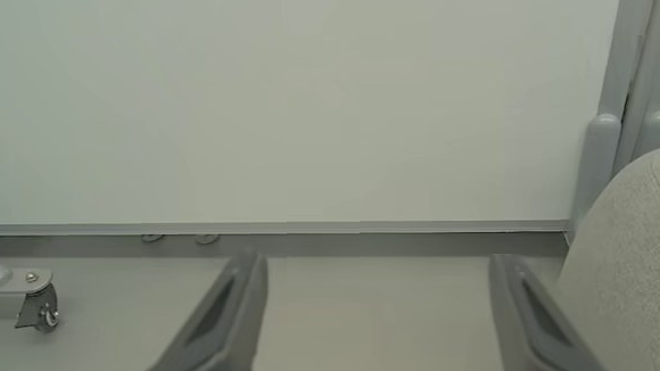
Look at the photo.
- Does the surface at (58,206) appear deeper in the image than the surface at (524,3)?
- yes
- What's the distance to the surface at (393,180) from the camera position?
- approximately 75.6 cm
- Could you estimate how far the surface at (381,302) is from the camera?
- approximately 76.0 cm
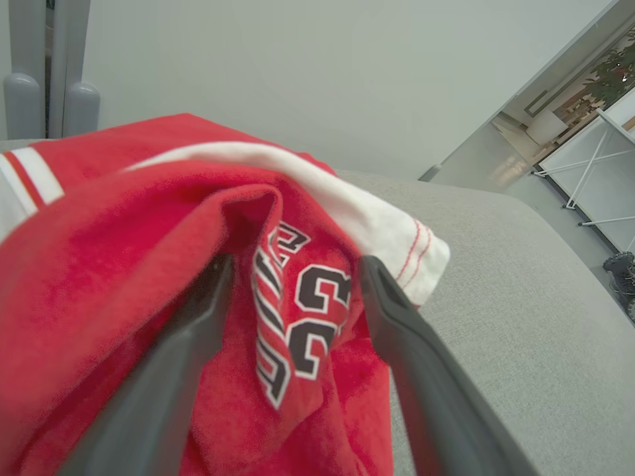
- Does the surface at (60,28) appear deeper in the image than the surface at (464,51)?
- no
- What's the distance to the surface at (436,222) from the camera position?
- approximately 45.6 cm
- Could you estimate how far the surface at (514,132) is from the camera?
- approximately 423.3 cm
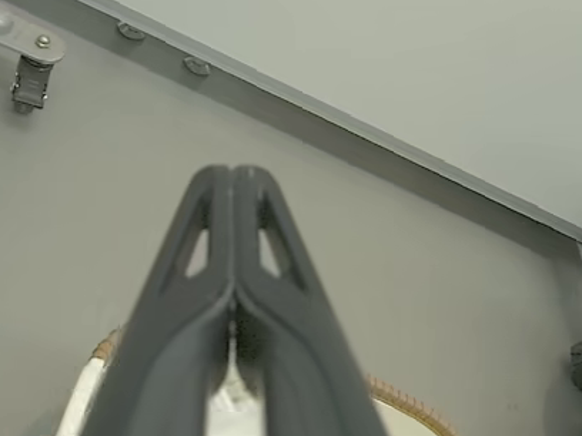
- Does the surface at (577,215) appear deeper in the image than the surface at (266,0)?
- yes
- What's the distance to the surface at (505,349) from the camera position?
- approximately 85.5 cm
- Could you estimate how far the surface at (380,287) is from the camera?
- approximately 81.0 cm
